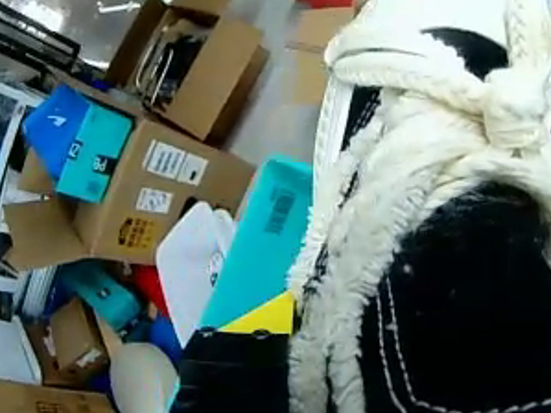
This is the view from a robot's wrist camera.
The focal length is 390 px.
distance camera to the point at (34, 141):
1142 millimeters.
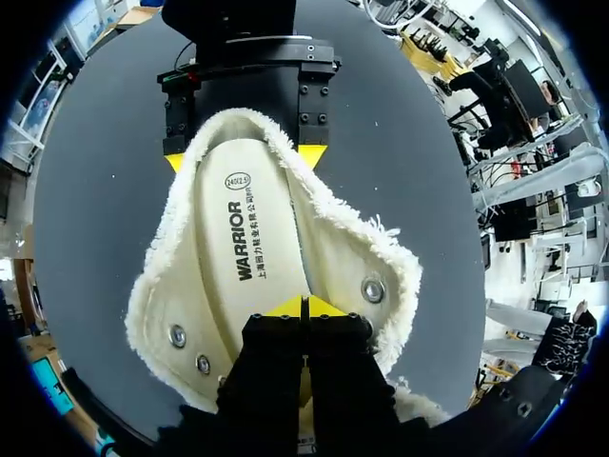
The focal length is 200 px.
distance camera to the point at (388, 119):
188 millimeters.
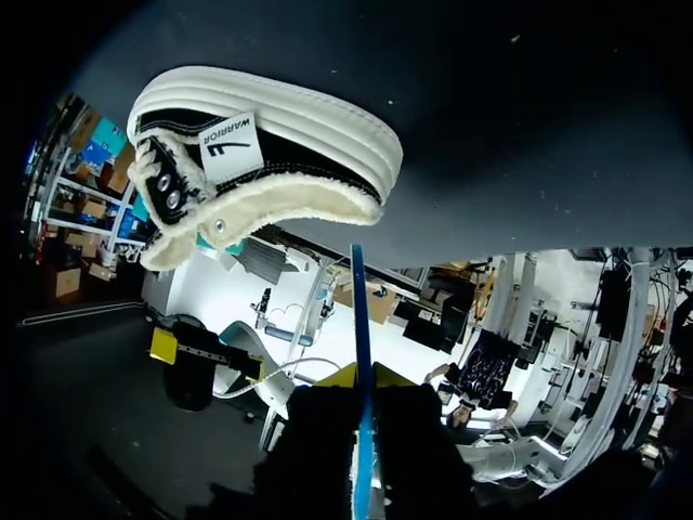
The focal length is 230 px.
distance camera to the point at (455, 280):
2336 millimeters.
